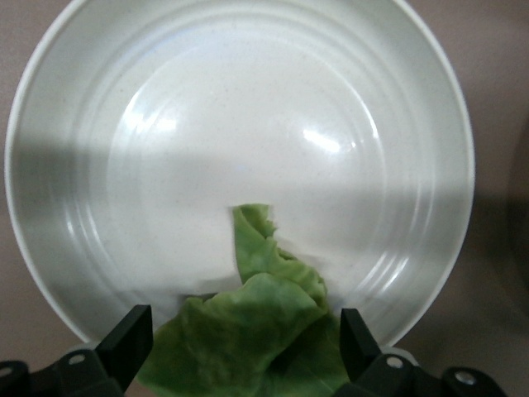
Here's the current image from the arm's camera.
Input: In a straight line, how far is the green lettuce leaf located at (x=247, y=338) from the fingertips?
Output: Approximately 0.021 metres.
